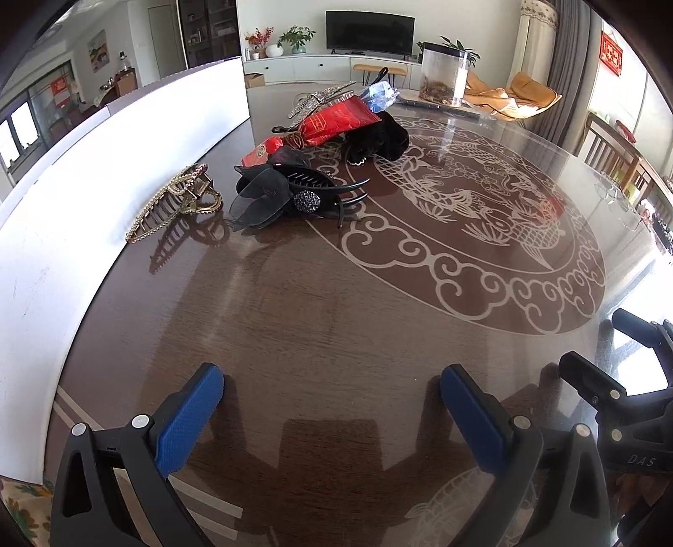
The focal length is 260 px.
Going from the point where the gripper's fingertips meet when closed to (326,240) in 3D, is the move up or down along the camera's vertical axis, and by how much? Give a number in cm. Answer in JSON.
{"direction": "up", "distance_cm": 6.7}

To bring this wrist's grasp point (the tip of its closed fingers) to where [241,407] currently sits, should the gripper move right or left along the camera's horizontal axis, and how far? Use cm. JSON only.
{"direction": "left", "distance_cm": 4.0}

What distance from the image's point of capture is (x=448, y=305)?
134 mm

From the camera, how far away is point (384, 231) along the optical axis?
6.47 inches

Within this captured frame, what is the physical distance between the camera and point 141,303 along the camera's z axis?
135 mm

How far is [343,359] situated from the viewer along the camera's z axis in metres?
0.119

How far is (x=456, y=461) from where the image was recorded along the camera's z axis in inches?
3.51

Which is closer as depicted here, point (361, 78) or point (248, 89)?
point (248, 89)

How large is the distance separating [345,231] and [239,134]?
22.2cm

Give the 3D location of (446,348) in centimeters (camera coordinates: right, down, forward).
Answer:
(5.9, 2.9, 12.0)

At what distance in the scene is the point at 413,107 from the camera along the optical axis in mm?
335

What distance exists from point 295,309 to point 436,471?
0.107 metres

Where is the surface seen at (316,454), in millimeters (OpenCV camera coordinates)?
(-5, 69, 95)

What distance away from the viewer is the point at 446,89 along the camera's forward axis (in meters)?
0.315

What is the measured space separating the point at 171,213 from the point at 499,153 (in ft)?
1.274

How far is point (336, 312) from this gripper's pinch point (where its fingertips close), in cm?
2.5

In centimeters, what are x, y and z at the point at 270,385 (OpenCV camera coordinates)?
(-2.7, 4.3, 11.2)

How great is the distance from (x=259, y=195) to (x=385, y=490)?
181mm

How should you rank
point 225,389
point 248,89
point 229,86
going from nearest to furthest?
point 225,389
point 229,86
point 248,89

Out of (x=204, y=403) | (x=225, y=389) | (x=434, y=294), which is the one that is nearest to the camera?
(x=204, y=403)

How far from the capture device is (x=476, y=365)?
4.50 inches

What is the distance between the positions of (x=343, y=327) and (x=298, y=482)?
77 mm

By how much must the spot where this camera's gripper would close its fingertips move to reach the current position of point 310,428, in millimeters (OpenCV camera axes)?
(-8, 24, -29)

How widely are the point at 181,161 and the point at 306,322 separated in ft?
0.699

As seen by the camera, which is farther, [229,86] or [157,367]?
[229,86]

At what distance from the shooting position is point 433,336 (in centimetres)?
12.4

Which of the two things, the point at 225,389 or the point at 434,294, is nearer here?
the point at 225,389
